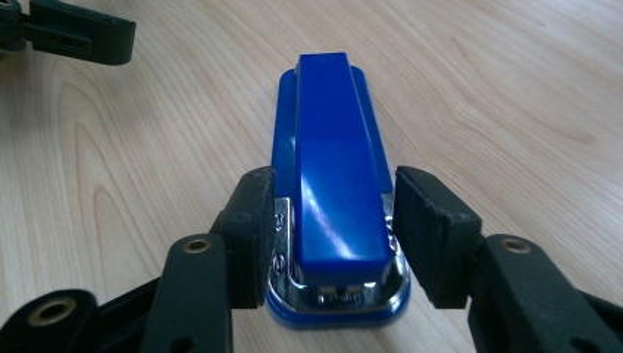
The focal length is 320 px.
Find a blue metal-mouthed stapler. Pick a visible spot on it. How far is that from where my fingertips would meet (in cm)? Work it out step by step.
Where the fingertips would meet: at (336, 194), depth ≈ 11.2 cm
Blue metal-mouthed stapler: at (338, 277), depth ≈ 9.9 cm
Ahead = object depth - fingertip depth = 9.9 - 11.2 = -1.3 cm
Right of the fingertips ≈ 0.0 cm
Down from the fingertips ≈ 2.5 cm
Total distance = √(ahead² + right² + down²) = √((-1.3)² + 0.0² + 2.5²) = 2.8 cm
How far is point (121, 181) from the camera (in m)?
0.16
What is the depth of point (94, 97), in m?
0.19
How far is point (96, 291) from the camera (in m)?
0.14
